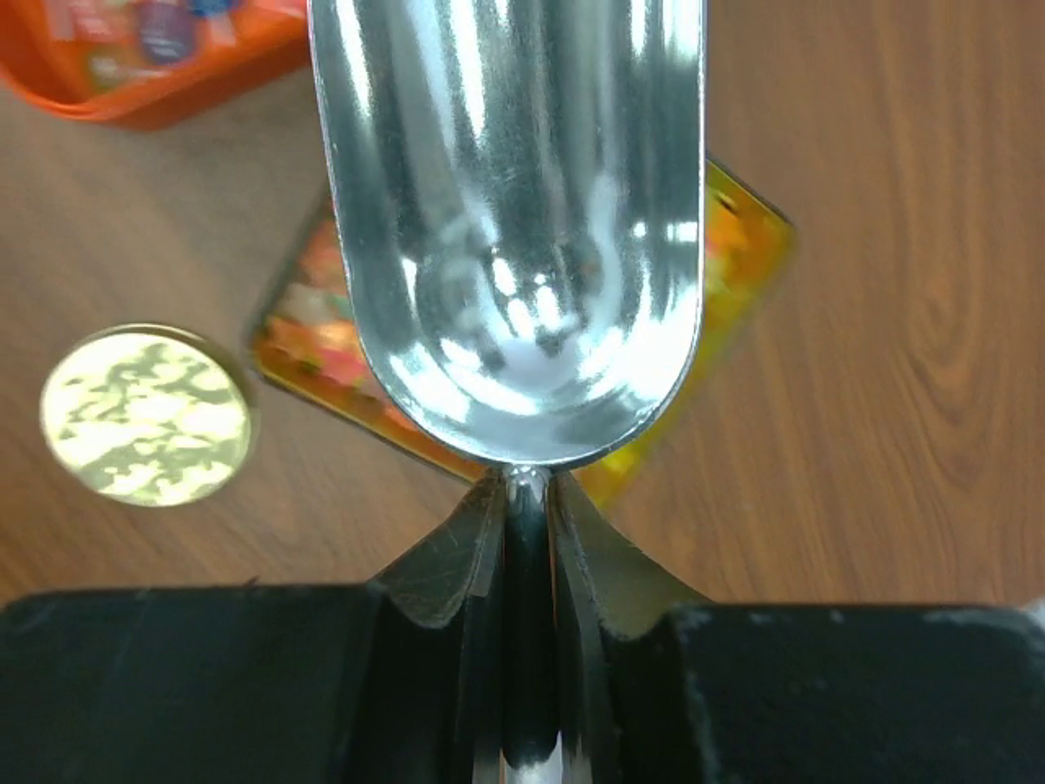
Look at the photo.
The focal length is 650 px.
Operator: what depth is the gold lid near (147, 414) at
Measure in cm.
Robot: 28.1 cm
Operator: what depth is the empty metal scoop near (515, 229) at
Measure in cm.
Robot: 11.3 cm
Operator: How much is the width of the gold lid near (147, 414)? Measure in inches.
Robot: 3.3 in
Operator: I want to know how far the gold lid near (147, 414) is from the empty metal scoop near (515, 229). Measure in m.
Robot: 0.240 m
